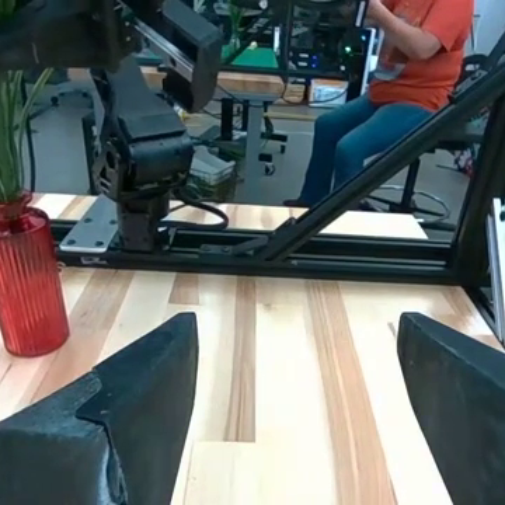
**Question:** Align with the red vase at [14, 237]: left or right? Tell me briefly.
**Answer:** Left.

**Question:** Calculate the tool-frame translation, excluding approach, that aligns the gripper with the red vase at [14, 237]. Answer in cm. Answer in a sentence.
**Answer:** Move the gripper 18.5 cm to the left and 4.2 cm down.

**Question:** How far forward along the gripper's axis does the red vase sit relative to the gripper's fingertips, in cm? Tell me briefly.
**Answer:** Still 21.2 cm.

